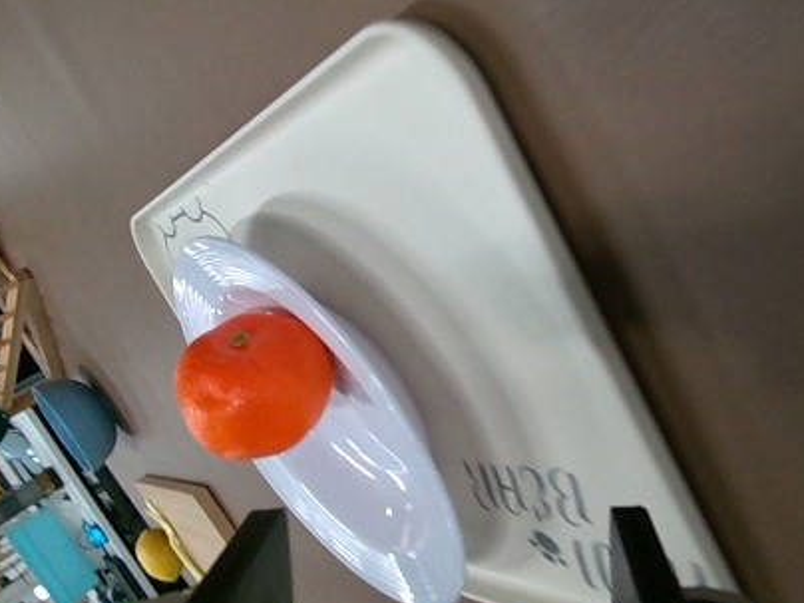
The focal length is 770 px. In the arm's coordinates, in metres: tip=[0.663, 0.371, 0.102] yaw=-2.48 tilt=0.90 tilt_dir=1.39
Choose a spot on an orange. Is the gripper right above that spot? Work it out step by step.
Orange: pixel (253, 379)
Going straight down, the gripper lands at: (703, 296)
Error right in the picture ≈ -0.181 m
Error up in the picture ≈ -0.119 m
Picture right, in the arm's axes = (cos(yaw), sin(yaw)) = (cos(-2.48), sin(-2.48)) = (-0.789, -0.614)
Picture up, in the arm's axes = (-sin(yaw), cos(yaw)) = (0.614, -0.789)
Move = error right · picture right + error up · picture up = -0.181 · (-0.789, -0.614) + (-0.119) · (0.614, -0.789) = (0.070, 0.205) m
New position = tip + move = (0.663, 0.371) + (0.070, 0.205) = (0.733, 0.576) m
Distance to move = √(0.070² + 0.205²) = 0.217 m
Lined up (within 0.02 m)? 0.217 ≥ 0.02, so no
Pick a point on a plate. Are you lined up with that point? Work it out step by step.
Plate: pixel (361, 480)
Going straight down, the gripper lands at: (703, 296)
Error right in the picture ≈ -0.168 m
Error up in the picture ≈ -0.222 m
Picture right, in the arm's axes = (cos(yaw), sin(yaw)) = (cos(-2.48), sin(-2.48)) = (-0.789, -0.614)
Picture up, in the arm's axes = (-sin(yaw), cos(yaw)) = (0.614, -0.789)
Move = error right · picture right + error up · picture up = -0.168 · (-0.789, -0.614) + (-0.222) · (0.614, -0.789) = (-0.004, 0.278) m
New position = tip + move = (0.663, 0.371) + (-0.004, 0.278) = (0.659, 0.649) m
Distance to move = √((-0.004)² + 0.278²) = 0.278 m
Lined up (within 0.02 m)? 0.278 ≥ 0.02, so no
